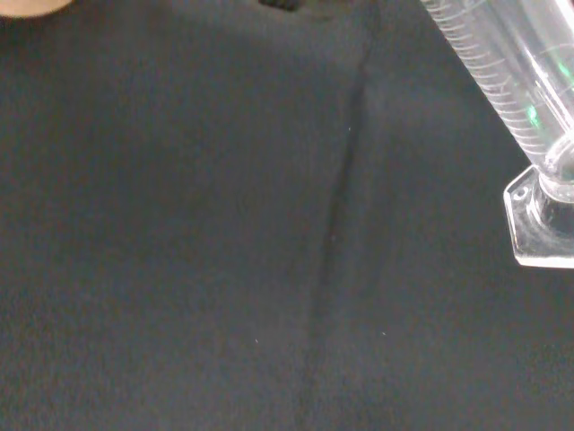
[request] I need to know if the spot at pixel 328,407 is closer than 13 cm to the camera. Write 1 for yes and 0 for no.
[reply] 0
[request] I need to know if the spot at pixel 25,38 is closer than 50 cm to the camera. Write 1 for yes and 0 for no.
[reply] 1
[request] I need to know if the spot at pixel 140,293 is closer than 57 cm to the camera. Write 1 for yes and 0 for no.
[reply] 1
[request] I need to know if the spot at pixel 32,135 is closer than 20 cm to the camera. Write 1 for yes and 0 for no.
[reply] 0
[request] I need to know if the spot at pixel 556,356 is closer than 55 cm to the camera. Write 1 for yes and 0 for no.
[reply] 1
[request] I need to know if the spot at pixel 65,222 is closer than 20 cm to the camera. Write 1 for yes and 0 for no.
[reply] 0
